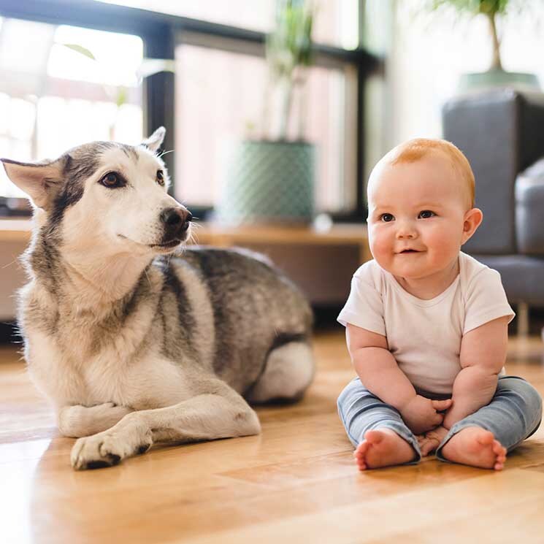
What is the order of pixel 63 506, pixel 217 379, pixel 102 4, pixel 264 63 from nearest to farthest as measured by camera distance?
pixel 63 506 → pixel 217 379 → pixel 102 4 → pixel 264 63

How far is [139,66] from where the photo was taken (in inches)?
151

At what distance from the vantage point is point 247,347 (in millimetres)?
2076

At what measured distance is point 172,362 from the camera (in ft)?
5.65

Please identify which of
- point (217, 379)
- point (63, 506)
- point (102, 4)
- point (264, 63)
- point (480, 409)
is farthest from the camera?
point (264, 63)

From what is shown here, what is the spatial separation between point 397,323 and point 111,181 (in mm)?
679

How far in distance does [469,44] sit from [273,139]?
134cm

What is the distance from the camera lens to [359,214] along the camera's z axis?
16.1 feet

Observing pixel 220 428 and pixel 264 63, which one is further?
pixel 264 63

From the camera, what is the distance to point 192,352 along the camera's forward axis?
5.99 ft

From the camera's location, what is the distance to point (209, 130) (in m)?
4.38

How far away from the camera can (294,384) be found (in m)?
2.12

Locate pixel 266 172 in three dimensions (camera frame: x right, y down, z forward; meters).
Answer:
(-0.03, -0.49, 3.85)

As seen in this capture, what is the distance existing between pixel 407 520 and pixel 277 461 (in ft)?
1.35

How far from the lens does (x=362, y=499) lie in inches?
47.7

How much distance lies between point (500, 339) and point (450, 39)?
3.32 metres

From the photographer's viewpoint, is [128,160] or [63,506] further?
[128,160]

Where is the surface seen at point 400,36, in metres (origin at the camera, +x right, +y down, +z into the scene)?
(0.78, -1.42, 4.69)

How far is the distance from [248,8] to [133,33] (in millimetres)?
796

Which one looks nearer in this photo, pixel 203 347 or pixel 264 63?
pixel 203 347

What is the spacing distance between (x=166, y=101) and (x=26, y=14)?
79 centimetres

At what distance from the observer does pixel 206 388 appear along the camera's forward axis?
5.60ft

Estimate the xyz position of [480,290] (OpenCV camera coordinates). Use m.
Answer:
(0.41, 0.04, 1.51)
